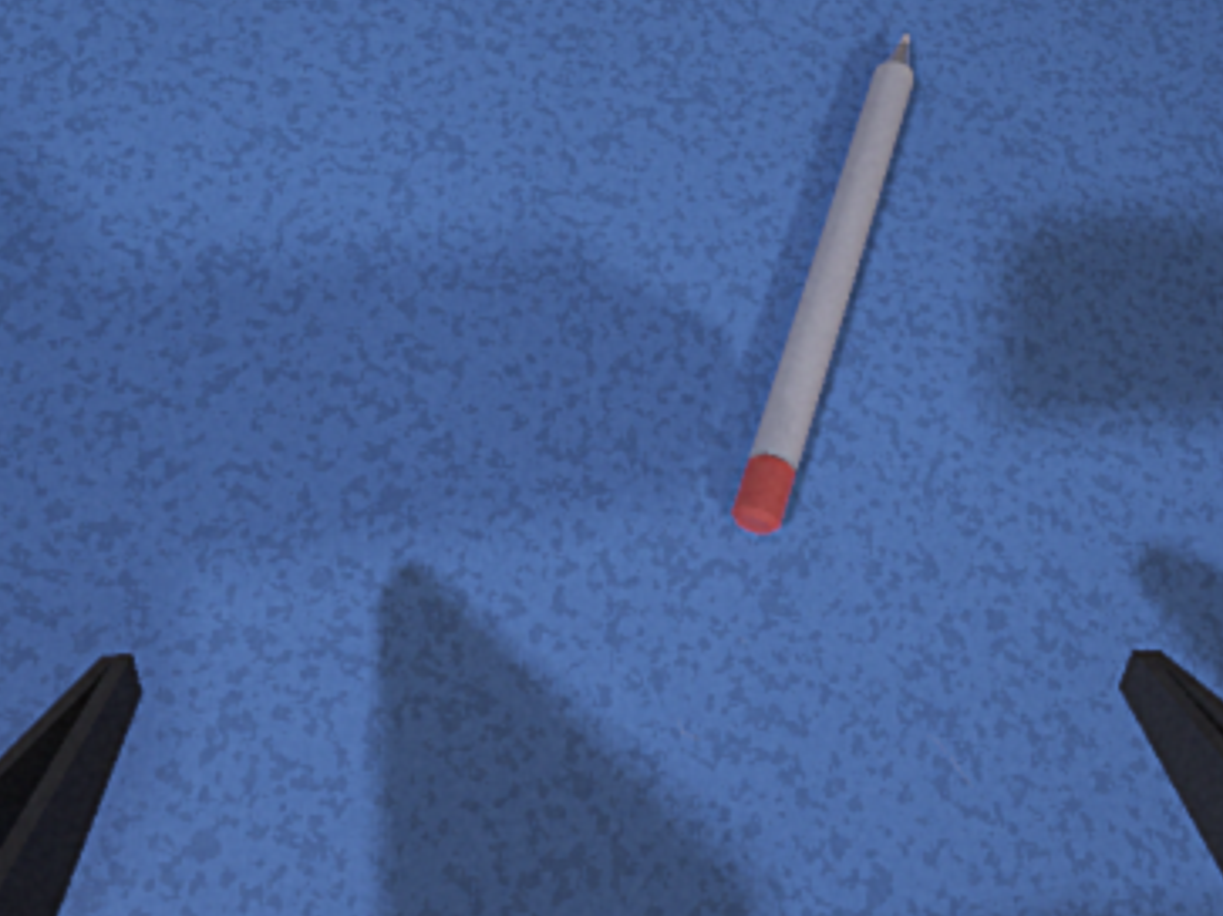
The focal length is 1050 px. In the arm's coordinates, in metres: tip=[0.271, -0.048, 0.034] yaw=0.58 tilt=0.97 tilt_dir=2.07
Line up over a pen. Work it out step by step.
Pen: at (823, 301)
Where the gripper would land if lowered vertically: (579, 730)
Error right in the picture ≈ 0.038 m
Error up in the picture ≈ 0.066 m
Picture right, in the arm's axes = (cos(yaw), sin(yaw)) = (cos(0.58), sin(0.58)) = (0.836, 0.548)
Picture up, in the arm's axes = (-sin(yaw), cos(yaw)) = (-0.548, 0.836)
Move = error right × picture right + error up × picture up = 0.038 × (0.836, 0.548) + 0.066 × (-0.548, 0.836) = (-0.004, 0.076) m
Target = tip + move = (0.271, -0.048) + (-0.004, 0.076) = (0.267, 0.028) m
Distance to move = √((-0.004)² + 0.076²) = 0.076 m
Already lined up (within 0.02 m)? 0.076 ≥ 0.02, so no
